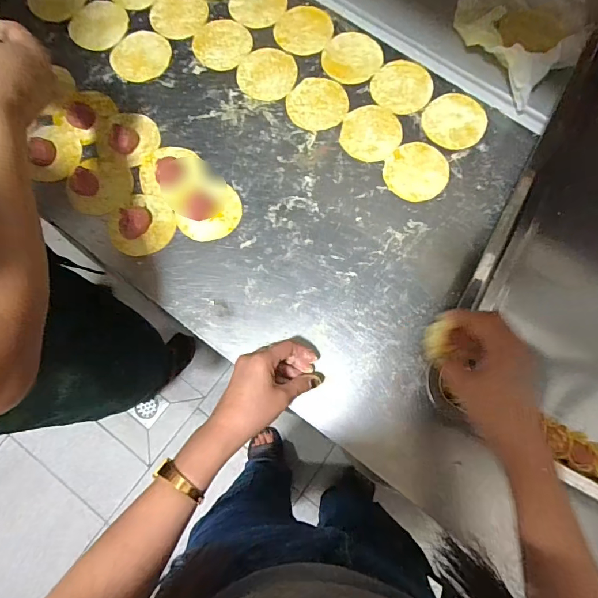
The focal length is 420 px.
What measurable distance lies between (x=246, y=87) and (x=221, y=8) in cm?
14.2

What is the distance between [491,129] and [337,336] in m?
0.352

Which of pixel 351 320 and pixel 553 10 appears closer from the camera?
pixel 351 320

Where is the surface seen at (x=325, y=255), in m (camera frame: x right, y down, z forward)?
(0.033, -0.054, 0.529)

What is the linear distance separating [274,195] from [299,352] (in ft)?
0.700

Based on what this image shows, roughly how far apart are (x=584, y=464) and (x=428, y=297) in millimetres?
235

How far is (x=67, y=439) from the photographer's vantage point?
4.087ft

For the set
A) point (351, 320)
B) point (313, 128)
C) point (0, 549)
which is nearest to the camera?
point (351, 320)

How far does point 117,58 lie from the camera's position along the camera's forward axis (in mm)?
591

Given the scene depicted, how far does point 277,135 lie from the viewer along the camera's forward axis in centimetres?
56.9

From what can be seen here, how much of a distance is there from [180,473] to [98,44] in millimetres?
585

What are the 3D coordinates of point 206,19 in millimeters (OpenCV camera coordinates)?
(-134, -403, 610)

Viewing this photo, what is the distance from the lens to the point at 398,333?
502 millimetres

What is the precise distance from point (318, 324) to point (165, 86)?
39.4 centimetres

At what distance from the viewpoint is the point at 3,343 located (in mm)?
301

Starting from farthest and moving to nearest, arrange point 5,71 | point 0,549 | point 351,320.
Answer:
point 0,549, point 351,320, point 5,71

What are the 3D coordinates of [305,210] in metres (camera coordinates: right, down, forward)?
(0.009, -0.114, 0.543)

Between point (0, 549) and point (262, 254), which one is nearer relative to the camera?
point (262, 254)

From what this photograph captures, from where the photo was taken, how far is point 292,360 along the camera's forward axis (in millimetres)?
476

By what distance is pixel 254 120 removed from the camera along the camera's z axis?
0.574 meters

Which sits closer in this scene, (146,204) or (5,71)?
(5,71)

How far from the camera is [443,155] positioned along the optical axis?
21.96 inches

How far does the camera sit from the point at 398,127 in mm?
572
